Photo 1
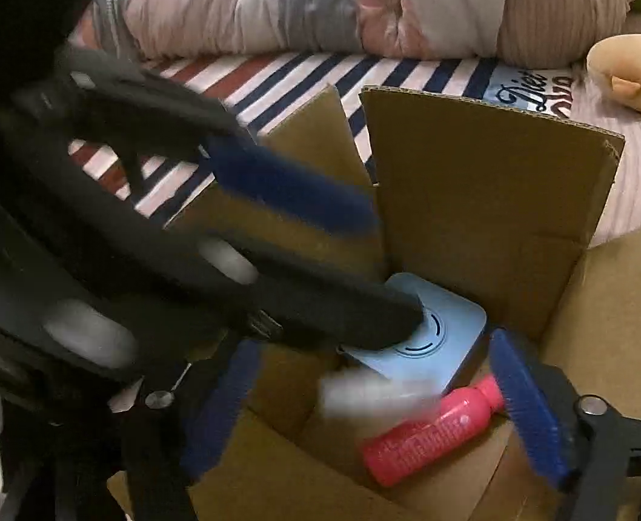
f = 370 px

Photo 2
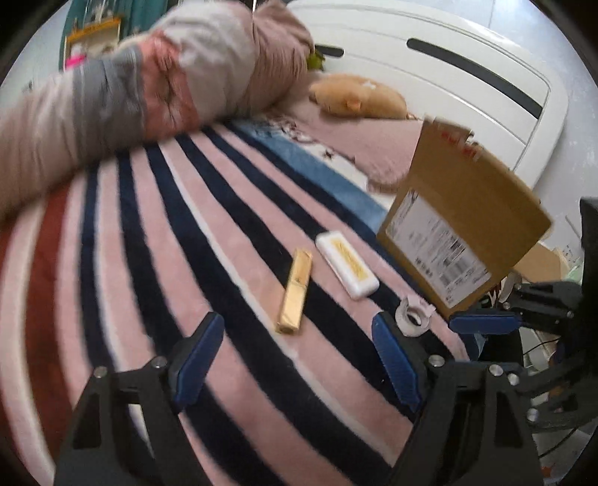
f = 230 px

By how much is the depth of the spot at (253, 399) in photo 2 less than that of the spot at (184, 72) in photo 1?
55.1 cm
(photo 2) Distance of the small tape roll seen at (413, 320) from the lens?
21.1 cm
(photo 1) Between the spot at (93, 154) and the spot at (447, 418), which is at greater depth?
The spot at (93, 154)
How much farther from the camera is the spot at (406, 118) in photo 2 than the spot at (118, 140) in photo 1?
41.0 cm
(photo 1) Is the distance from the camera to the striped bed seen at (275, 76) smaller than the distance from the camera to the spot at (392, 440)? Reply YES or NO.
NO
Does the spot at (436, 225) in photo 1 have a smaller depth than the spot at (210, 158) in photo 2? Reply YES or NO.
YES
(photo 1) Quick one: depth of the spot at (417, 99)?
15.9 cm
